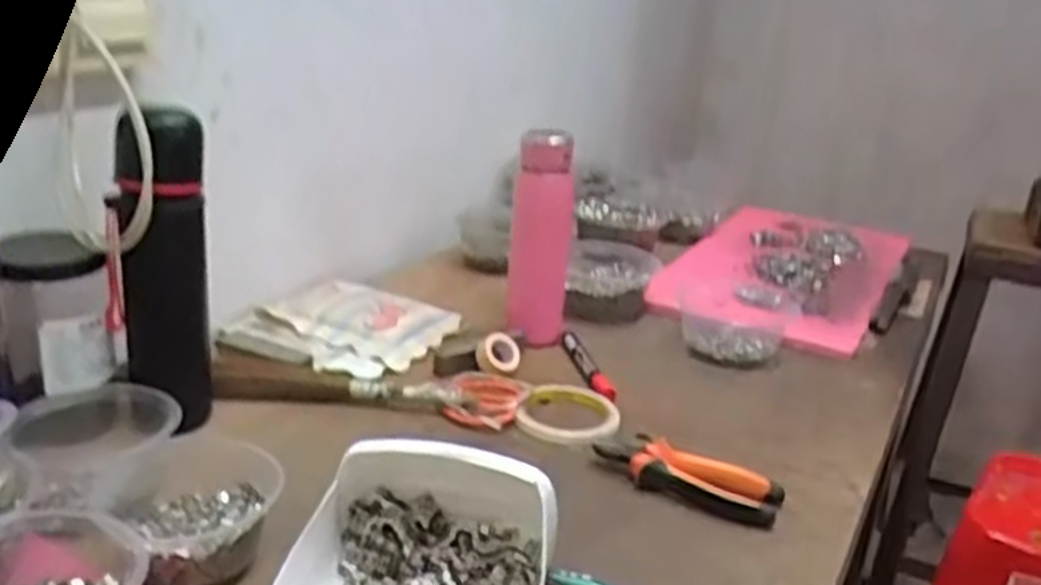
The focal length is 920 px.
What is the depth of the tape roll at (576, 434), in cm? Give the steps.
Edge pixels: (517, 408), (619, 428)
Physical size parallel to the image plane ≈ 9.4 cm
Size in pixels = √((619 − 517)² + (428 − 408)²) = 104 px
Distance from the camera = focal length × physical size ÷ size in pixels = 920 × 9.4 ÷ 104 = 83.2 cm
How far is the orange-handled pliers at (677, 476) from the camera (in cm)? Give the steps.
Edge pixels: (593, 444), (778, 511)
Physical size parallel to the image plane ≈ 15.8 cm
Size in pixels = √((778 − 593)² + (511 − 444)²) = 197 px
Distance from the camera = focal length × physical size ÷ size in pixels = 920 × 15.8 ÷ 197 = 73.8 cm
